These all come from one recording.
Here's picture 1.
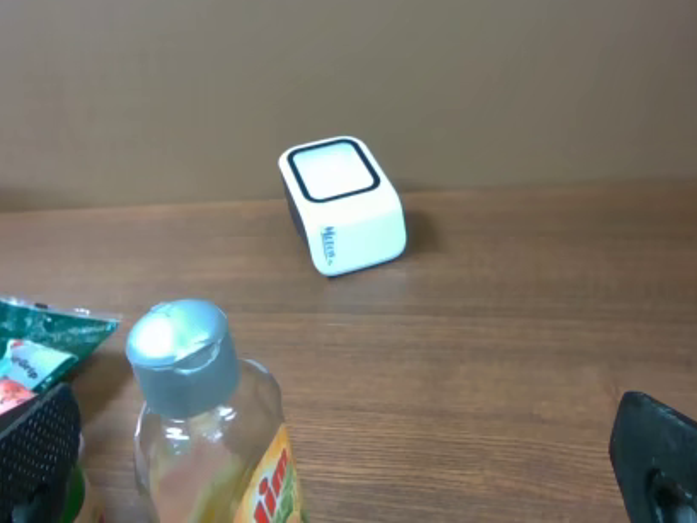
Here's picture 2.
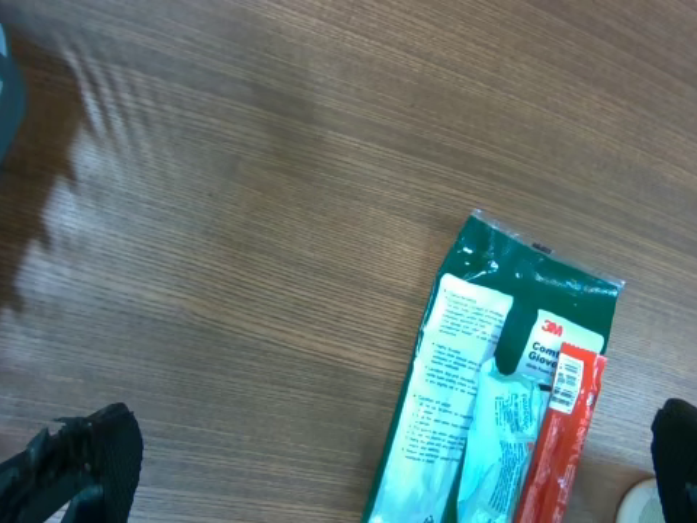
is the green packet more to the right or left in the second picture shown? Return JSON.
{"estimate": "right"}

